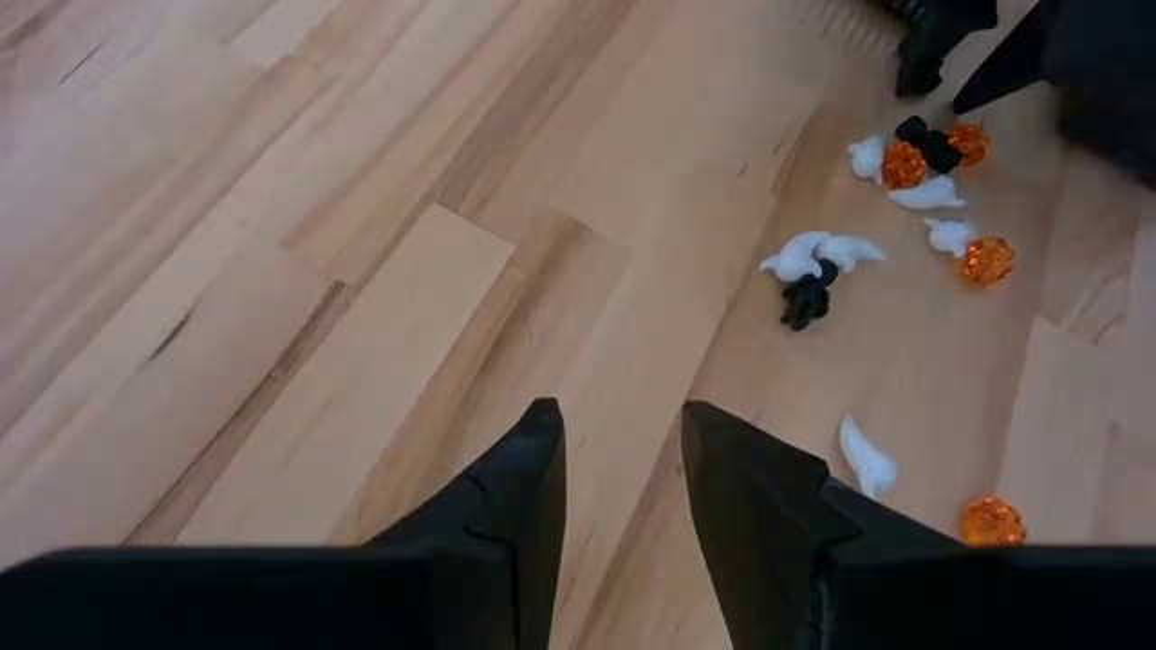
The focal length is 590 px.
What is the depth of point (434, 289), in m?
0.240
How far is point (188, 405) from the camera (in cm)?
21.1
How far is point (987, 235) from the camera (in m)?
0.295
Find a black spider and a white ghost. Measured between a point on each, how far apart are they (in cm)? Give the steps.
Black spider: pixel (808, 297), depth ≈ 25.4 cm
White ghost: pixel (876, 470), depth ≈ 23.5 cm
Offset across the image ≈ 7.4 cm
Depth offset = 25.4 - 23.5 = 1.9 cm
Total distance = sqrt(offset across the image^2 + depth offset^2) = sqrt(7.4^2 + 1.9^2) = 7.6 cm
